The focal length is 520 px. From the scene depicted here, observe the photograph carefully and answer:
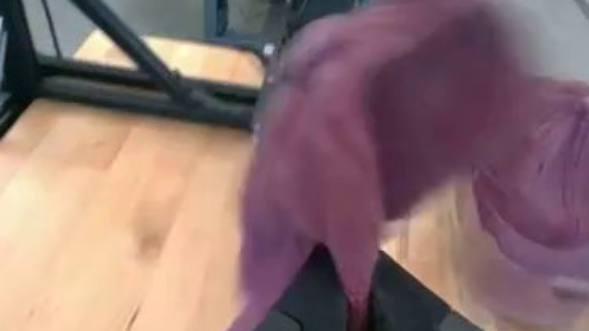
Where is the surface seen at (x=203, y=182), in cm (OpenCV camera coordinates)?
(-10.4, 2.0, 59.6)

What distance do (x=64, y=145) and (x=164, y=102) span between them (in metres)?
0.133

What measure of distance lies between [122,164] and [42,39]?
0.689 feet

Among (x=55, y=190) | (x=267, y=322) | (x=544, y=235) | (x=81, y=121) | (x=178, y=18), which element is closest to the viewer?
(x=267, y=322)

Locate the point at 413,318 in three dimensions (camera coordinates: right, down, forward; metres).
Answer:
(0.016, 0.021, 0.070)

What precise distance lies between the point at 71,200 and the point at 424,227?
0.382 m

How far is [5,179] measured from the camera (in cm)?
56.9

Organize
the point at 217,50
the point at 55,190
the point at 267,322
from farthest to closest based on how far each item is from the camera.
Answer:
the point at 217,50, the point at 55,190, the point at 267,322

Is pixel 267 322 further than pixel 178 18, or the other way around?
pixel 178 18

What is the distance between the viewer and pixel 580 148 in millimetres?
436

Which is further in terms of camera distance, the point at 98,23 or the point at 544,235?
the point at 98,23

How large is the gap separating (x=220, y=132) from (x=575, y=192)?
0.405 meters

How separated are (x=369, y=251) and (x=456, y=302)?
17.71 inches

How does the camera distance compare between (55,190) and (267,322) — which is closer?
(267,322)

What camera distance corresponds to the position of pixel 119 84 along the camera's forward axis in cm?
70.2

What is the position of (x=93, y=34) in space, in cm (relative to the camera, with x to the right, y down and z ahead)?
(-28.8, -18.7, 76.1)

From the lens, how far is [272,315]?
0.072m

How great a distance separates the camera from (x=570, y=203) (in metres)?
0.430

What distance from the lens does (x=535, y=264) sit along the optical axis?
16.93 inches

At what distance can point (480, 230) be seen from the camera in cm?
45.6

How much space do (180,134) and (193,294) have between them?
0.240 metres

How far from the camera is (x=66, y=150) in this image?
2.013 ft

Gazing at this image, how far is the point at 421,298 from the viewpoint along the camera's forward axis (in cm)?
7.8
